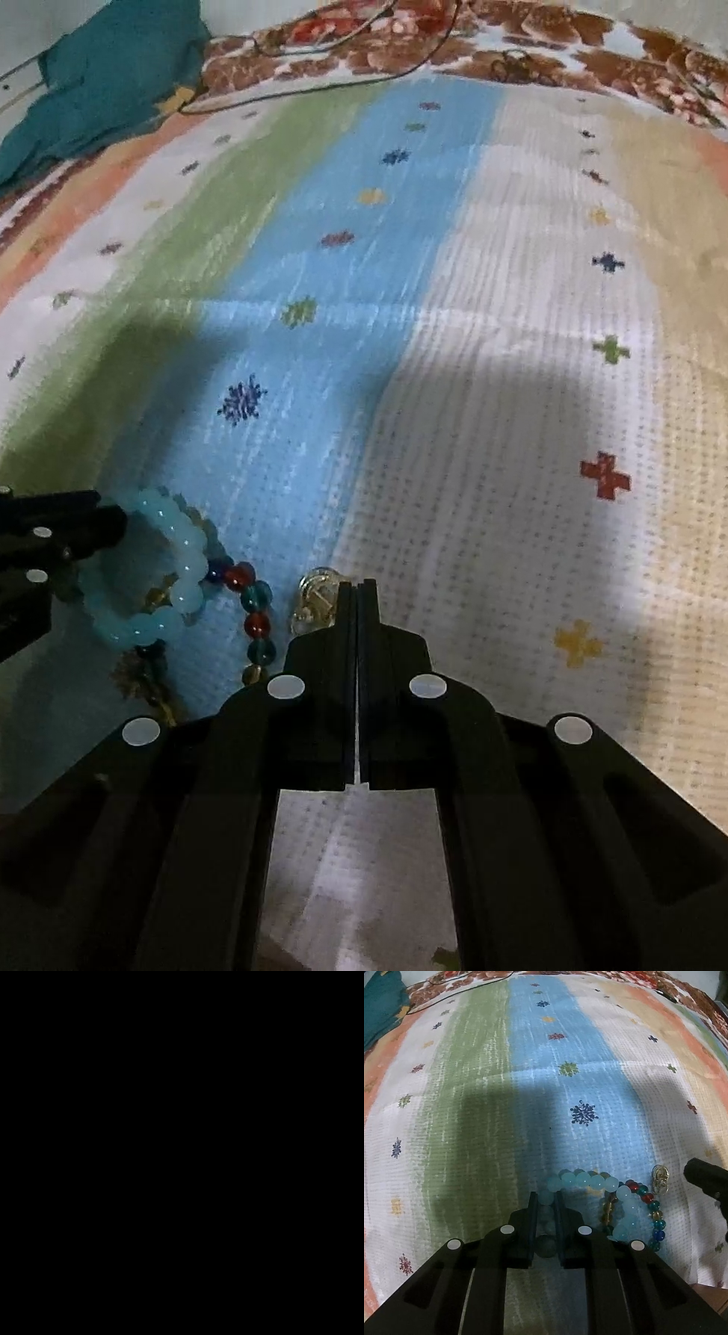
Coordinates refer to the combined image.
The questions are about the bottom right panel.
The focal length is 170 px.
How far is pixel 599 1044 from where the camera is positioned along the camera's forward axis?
16.8 cm

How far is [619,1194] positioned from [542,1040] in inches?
7.16

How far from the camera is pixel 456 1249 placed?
0.060 m

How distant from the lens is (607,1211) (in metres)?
0.118

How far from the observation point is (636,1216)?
0.382 feet

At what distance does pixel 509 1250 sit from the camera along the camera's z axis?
6.7cm

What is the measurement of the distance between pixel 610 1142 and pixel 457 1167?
125mm

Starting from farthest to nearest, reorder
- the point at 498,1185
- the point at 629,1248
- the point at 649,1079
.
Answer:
1. the point at 649,1079
2. the point at 498,1185
3. the point at 629,1248

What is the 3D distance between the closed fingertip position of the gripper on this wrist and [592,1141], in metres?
0.059

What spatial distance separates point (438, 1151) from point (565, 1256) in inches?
5.04

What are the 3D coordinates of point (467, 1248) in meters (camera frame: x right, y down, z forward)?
(-0.037, 0.045, 0.066)

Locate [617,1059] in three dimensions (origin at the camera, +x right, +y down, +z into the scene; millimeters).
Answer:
(80, -104, 160)

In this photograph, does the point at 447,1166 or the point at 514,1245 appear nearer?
the point at 514,1245

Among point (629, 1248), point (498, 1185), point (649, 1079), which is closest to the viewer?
point (629, 1248)

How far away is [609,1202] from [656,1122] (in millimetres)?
88

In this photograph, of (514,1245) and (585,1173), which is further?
(585,1173)

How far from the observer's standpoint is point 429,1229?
4.21 inches

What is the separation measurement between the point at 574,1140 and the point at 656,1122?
0.084 meters

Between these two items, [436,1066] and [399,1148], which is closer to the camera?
[399,1148]

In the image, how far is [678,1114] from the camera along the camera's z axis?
140 mm

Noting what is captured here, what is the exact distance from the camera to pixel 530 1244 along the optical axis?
0.071 m

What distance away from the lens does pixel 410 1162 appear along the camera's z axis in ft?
0.405

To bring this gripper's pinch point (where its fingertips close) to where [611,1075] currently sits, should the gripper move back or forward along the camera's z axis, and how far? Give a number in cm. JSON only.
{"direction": "forward", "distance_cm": 2.3}

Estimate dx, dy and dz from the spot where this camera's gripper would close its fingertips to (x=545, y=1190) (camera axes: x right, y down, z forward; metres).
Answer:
(0.000, -0.010, -0.007)

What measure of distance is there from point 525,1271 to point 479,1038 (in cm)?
25.6

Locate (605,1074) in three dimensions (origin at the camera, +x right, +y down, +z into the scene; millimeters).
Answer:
(60, -79, 153)

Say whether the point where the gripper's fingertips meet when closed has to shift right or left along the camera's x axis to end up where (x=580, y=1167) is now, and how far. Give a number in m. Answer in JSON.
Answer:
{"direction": "right", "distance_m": 0.027}
